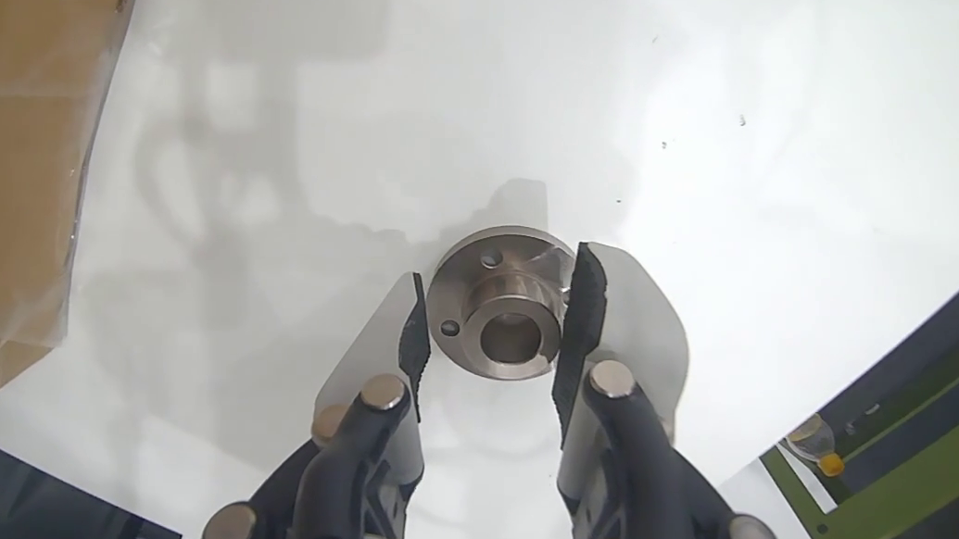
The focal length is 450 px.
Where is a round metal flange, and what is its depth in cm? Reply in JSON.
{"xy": [496, 292], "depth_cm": 12.9}
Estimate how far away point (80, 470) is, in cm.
20.1
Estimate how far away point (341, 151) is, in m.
0.133
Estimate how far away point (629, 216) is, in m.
0.140
